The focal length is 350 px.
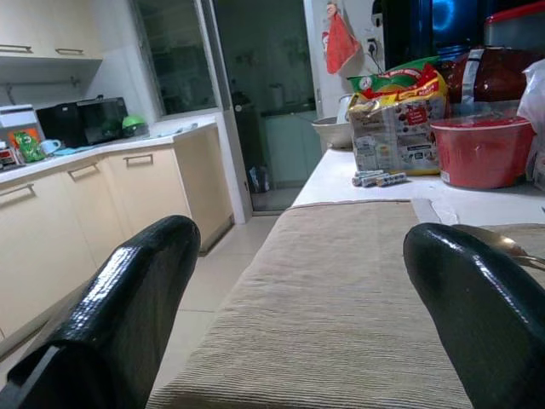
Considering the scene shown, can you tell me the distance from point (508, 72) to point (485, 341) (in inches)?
21.51

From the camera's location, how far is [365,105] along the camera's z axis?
1.816ft

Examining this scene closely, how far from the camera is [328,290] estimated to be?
0.929 feet

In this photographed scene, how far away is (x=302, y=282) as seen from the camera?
11.82 inches

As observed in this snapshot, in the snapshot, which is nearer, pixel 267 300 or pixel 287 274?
pixel 267 300

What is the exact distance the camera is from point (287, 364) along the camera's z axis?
21.4cm

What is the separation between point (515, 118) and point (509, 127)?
20 mm

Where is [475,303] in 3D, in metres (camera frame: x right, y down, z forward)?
(0.043, 0.021, 0.073)

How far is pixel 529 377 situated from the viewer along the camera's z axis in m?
0.060

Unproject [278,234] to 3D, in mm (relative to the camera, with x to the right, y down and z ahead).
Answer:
(1, 37, 408)

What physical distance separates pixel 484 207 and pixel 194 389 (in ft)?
1.183

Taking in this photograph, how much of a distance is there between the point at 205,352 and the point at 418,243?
191mm

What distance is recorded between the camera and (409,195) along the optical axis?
1.528 feet

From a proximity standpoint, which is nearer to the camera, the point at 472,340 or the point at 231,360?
the point at 472,340

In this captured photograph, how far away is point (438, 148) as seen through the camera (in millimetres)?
472

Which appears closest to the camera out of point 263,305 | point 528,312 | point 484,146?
point 528,312

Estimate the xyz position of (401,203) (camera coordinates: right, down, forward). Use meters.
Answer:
(0.161, -0.001, 0.438)

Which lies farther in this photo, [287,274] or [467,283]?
[287,274]

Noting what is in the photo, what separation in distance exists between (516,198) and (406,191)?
0.130 meters

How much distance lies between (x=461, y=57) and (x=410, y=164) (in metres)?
0.186

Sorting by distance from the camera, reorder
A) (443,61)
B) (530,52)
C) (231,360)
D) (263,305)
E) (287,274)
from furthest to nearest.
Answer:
(443,61) > (530,52) > (287,274) > (263,305) > (231,360)

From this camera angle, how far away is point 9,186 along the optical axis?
1456 millimetres

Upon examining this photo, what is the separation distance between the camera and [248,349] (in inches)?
9.12
